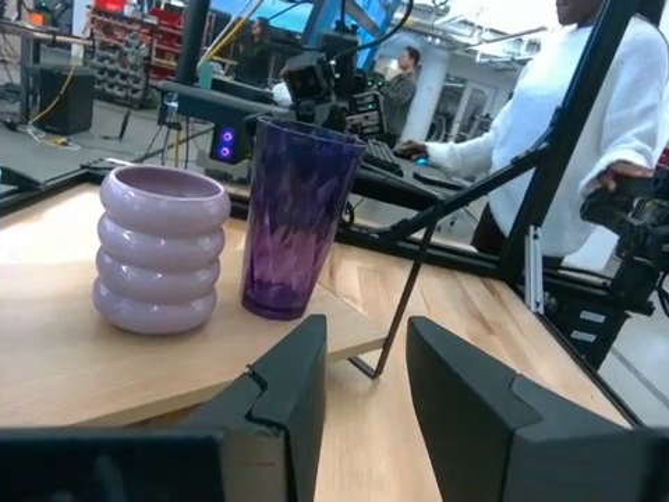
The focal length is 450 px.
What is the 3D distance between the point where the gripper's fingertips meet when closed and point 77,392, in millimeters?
231

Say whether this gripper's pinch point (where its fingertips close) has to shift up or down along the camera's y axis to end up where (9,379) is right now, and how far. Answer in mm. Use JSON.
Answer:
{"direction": "down", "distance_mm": 55}

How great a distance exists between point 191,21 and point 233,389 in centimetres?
122.0

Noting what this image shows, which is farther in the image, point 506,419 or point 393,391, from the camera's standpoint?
point 393,391

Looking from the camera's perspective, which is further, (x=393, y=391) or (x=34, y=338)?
(x=393, y=391)

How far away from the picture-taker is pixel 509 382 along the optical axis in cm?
7.1

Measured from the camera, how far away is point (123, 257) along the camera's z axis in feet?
0.98

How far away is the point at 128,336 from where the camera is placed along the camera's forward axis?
1.048 ft

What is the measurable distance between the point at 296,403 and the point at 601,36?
0.79 meters

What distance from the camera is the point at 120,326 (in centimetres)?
32.5

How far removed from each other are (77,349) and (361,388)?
25.4 centimetres

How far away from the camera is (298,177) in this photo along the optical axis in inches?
13.90

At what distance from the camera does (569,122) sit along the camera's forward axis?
0.72 metres

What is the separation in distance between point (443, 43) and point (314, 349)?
16.739 feet

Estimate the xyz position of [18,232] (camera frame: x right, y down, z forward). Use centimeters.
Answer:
(-42.0, -2.5, 58.8)

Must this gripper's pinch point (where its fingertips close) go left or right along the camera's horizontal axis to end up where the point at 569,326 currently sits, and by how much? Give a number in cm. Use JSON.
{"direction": "right", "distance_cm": 51.8}

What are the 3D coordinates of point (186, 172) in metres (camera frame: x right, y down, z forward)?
(-0.116, -0.061, 0.351)

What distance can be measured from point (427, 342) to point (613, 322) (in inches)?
43.52

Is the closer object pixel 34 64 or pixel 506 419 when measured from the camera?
pixel 506 419

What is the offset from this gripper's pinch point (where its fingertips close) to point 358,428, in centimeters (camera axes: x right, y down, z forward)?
(1.3, 13.3, 27.9)

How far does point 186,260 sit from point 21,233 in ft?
1.37

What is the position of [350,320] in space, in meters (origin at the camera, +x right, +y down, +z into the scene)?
(0.016, 0.070, 0.458)

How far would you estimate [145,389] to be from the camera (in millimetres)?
279

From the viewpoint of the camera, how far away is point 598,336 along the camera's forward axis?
3.356ft

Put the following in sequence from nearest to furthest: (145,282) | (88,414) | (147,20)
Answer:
(88,414) < (145,282) < (147,20)

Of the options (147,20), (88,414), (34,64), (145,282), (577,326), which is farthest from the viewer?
(147,20)

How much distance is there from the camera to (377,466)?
0.36 m
